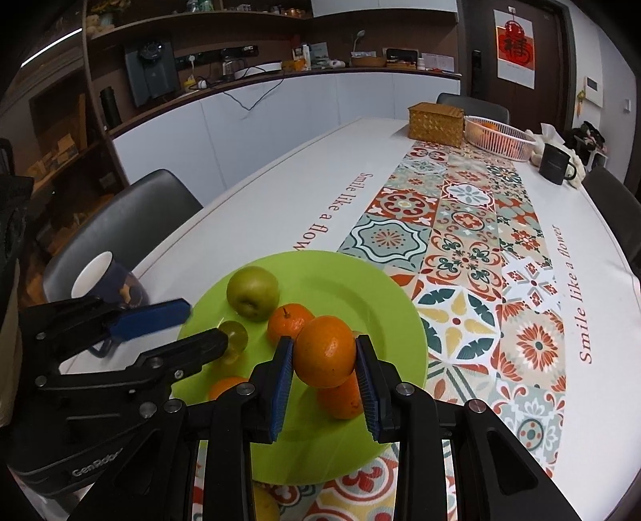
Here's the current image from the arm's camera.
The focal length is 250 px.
Okay, the surface at (296,183) versus the surface at (136,146): which one's closer to the camera?
(A) the surface at (296,183) (B) the surface at (136,146)
A

Where along the depth axis is the surface at (444,225), counting from the camera?
(A) 31.0 cm (B) 15.4 cm
A

Between the surface at (253,346) and the surface at (247,156), what's closest to the camera?
(A) the surface at (247,156) (B) the surface at (253,346)
B

Tell me how far into the scene the surface at (479,166) sits, measured from the camera.
(A) 73.6 cm (B) 46.1 cm
B

